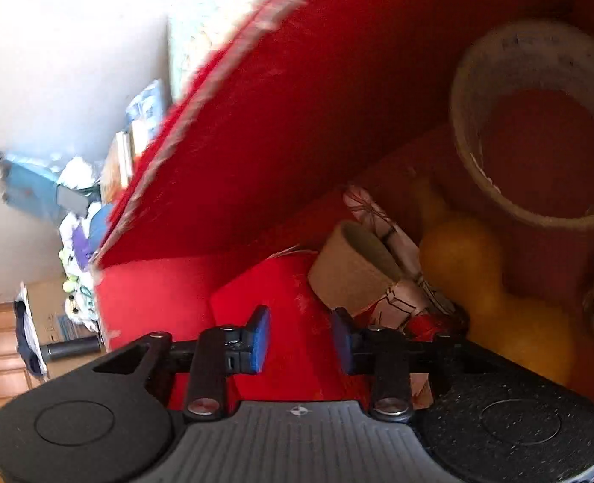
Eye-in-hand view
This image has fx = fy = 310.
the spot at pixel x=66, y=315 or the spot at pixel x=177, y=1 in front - the spot at pixel x=177, y=1
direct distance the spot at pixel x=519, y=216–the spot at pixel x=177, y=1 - 0.53 meters
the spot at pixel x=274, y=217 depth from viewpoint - 0.23 meters
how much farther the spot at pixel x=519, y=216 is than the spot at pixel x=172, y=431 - 0.04 meters
